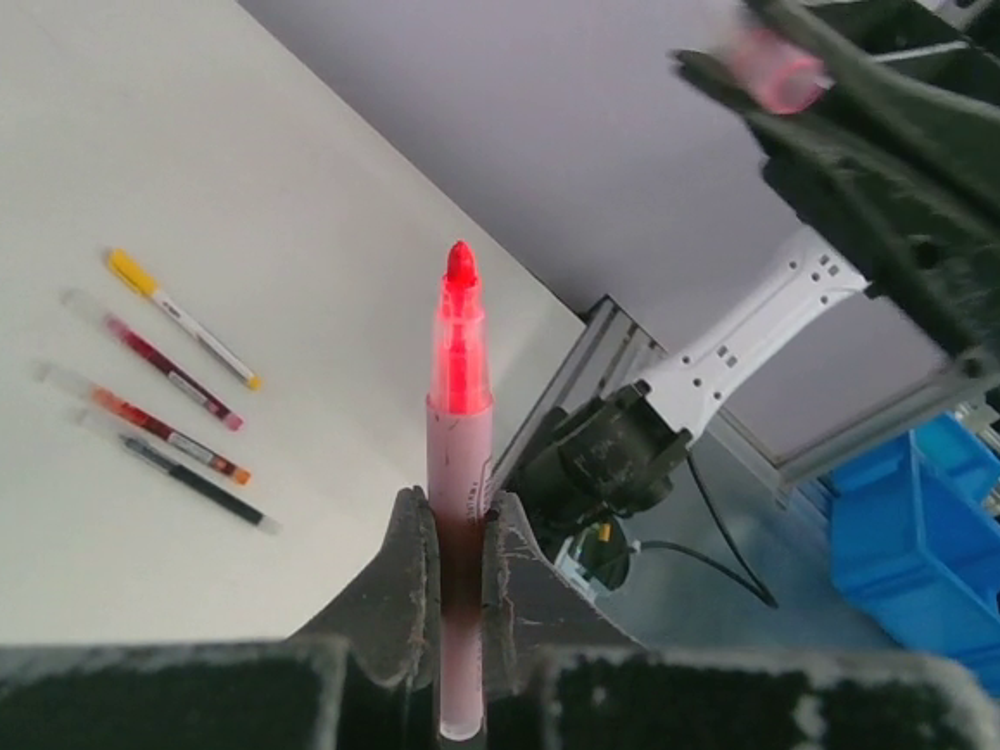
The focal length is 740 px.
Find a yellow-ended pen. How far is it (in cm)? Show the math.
Location: (133, 275)
Opposite edges: (110, 255), (259, 385)
Size in pixels = sqrt((259 - 110)^2 + (385 - 255)^2) = 198 px
Actual size ≈ 14.1 cm
Distance from the camera = focal length * actual size / size in pixels = 740 * 14.1 / 198 = 52.7 cm
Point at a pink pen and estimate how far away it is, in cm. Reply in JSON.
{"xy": [458, 401], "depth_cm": 11.4}
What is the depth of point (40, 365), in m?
0.47
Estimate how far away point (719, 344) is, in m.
0.53
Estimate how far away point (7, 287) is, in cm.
48.4
